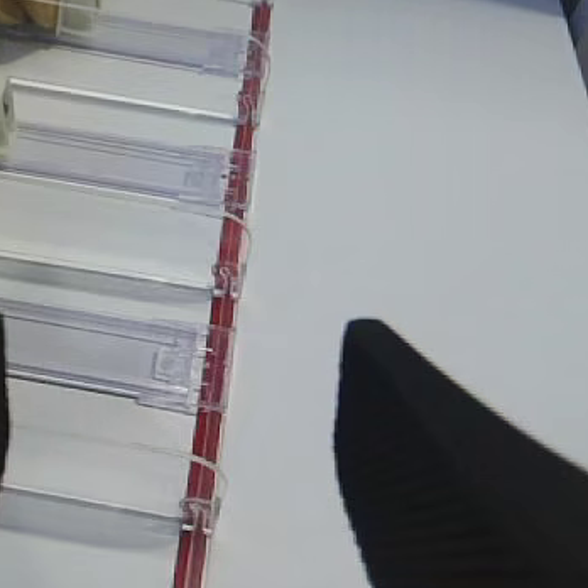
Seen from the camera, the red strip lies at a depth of 302 millimetres.
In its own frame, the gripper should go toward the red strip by 4 millimetres to the right and 169 millimetres down.
